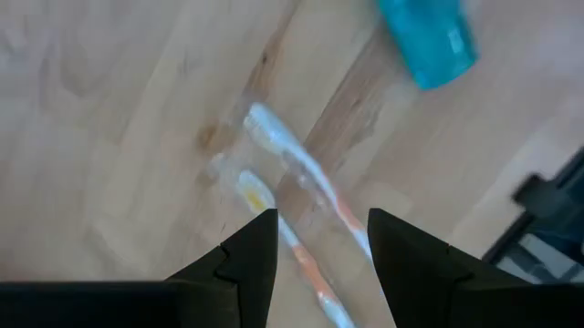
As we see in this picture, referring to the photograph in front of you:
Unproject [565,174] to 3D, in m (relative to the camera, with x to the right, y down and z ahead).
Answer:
(0.201, 0.006, 0.217)

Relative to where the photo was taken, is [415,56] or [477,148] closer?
[415,56]

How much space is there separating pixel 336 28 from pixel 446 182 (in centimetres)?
13.2

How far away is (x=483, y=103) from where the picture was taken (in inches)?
7.42

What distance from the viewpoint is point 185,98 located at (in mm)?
166

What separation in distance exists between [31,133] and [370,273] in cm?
24.5

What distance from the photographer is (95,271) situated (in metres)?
0.206

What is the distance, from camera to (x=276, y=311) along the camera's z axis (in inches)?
9.50

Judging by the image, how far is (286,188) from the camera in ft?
0.645

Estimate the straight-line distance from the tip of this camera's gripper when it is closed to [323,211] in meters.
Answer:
0.099

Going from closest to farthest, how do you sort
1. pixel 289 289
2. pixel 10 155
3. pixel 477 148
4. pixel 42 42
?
pixel 42 42, pixel 10 155, pixel 477 148, pixel 289 289

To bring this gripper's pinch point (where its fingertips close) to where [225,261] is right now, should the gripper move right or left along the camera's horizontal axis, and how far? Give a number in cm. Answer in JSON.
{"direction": "left", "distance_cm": 2.5}

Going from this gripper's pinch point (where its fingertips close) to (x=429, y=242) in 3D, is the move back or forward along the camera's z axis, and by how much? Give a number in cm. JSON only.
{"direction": "back", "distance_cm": 3.4}

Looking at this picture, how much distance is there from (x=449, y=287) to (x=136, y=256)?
0.207m

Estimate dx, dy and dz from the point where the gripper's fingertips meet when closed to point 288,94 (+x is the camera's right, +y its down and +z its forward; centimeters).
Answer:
(-1.3, -6.1, 6.2)

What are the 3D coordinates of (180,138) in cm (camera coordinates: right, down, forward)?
(-6.8, -1.7, 17.5)

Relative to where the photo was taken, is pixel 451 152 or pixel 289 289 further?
pixel 289 289

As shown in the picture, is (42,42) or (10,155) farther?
(10,155)

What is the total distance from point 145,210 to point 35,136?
0.073m

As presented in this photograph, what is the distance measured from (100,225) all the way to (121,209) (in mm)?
19

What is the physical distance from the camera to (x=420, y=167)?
0.663ft

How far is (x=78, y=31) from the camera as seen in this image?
5.80 inches

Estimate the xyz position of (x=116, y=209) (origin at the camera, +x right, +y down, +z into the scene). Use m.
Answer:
(-0.115, 0.027, 0.189)

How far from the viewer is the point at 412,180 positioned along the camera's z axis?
20.6cm

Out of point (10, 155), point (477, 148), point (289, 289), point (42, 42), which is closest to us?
point (42, 42)

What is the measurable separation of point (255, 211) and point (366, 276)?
10.8cm

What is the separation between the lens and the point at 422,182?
0.208 metres
